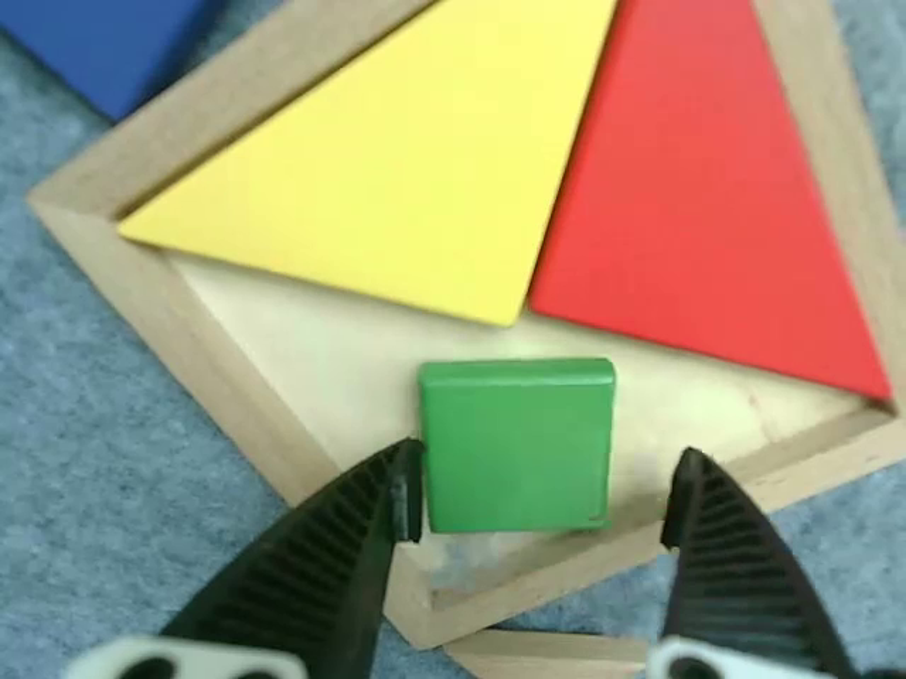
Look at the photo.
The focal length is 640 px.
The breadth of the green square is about 3.4 cm.
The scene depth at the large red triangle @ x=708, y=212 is 10.2 cm.
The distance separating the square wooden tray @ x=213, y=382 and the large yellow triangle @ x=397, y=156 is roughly 5.5 cm.
